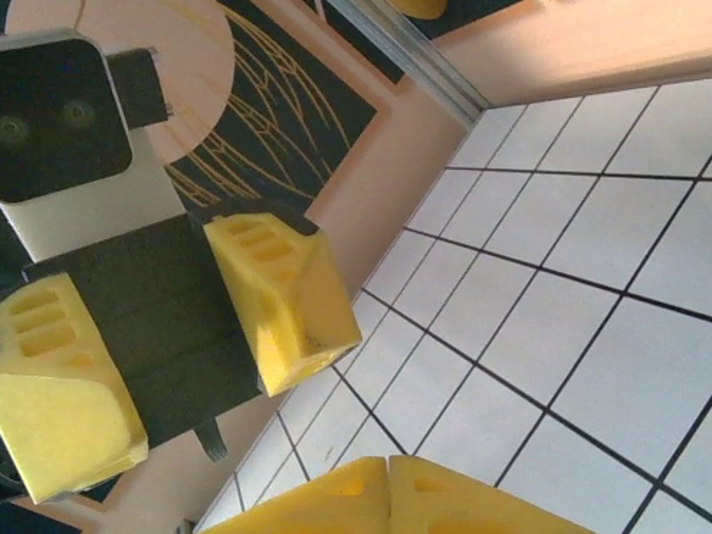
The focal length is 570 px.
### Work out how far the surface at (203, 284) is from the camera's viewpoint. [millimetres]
193 mm

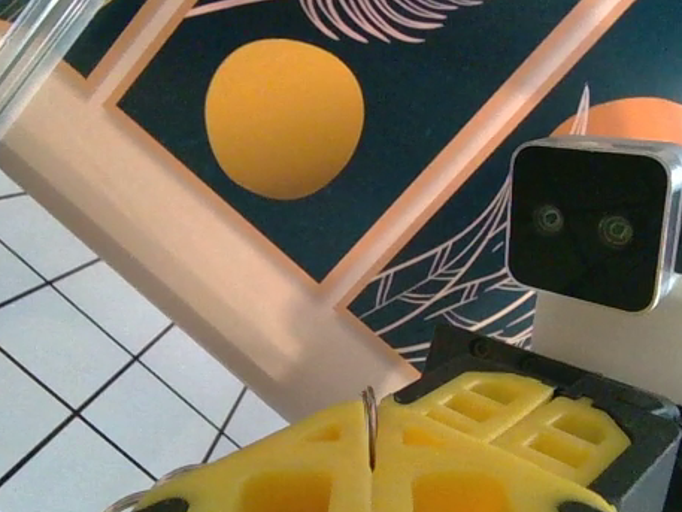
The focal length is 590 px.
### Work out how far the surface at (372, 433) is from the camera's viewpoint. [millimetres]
81 mm

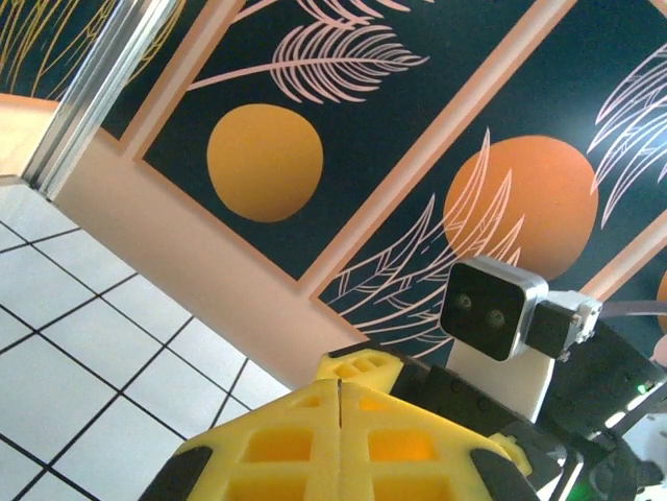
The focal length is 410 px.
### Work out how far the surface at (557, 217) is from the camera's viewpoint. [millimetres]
620 mm

